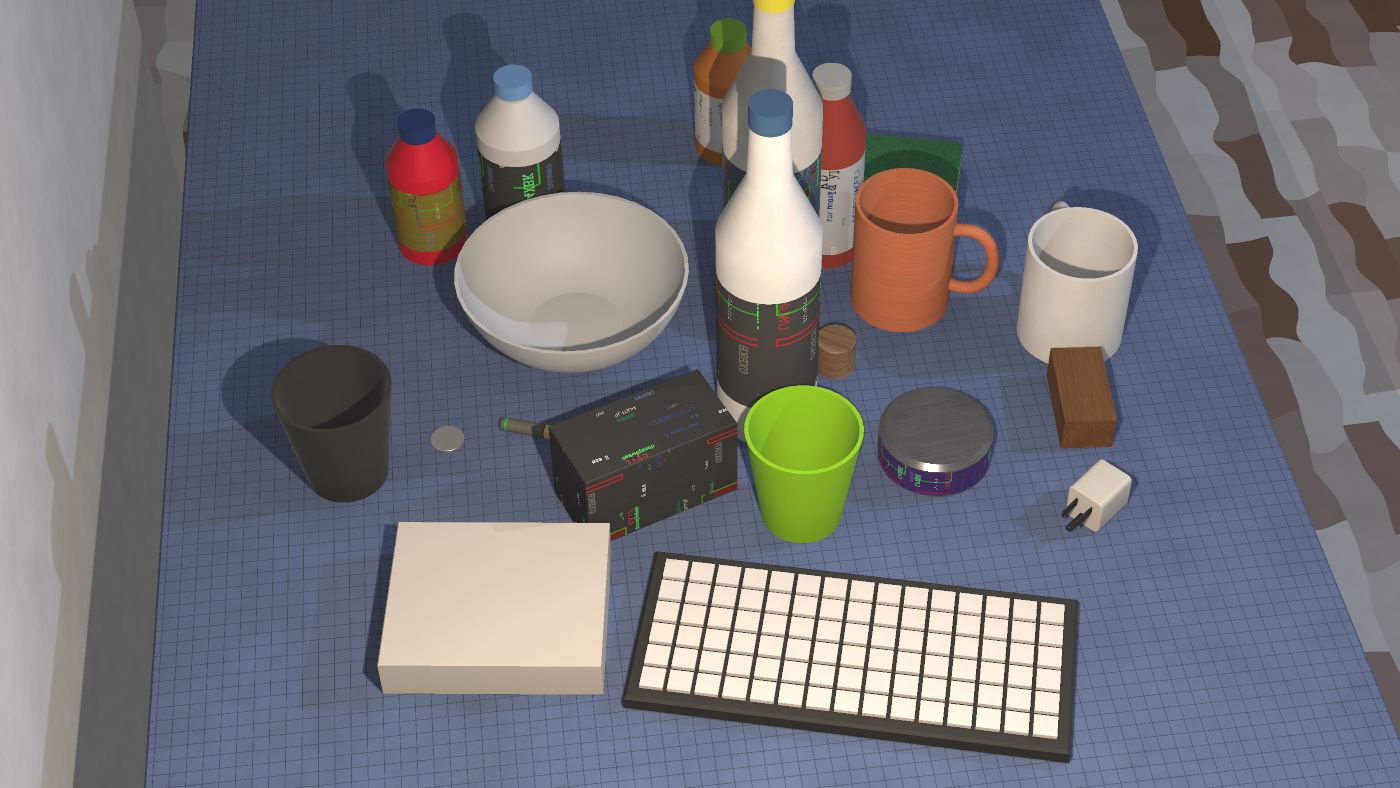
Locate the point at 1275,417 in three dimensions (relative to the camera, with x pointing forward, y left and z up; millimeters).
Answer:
(2496, -665, -27)

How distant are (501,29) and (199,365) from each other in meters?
0.48

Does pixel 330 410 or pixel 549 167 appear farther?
pixel 549 167

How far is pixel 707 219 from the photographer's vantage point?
5.938ft

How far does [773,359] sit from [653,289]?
190 mm

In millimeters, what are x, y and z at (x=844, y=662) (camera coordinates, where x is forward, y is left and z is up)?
(1477, -99, -184)

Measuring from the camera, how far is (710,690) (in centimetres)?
146.2

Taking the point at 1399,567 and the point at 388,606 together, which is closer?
the point at 388,606

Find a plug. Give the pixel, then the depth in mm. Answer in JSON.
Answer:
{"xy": [1097, 496], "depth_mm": 1555}

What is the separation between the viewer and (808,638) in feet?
4.90

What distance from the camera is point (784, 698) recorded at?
4.780 ft

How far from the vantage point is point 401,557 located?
1523 mm

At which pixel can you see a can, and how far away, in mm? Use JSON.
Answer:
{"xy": [935, 441], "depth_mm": 1589}

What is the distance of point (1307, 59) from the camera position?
2.94 metres

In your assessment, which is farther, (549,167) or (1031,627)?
(549,167)

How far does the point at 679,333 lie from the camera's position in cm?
171.9

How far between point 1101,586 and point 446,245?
60.1 centimetres

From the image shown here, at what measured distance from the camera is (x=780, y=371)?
1.58m

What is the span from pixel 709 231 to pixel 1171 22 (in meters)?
1.42
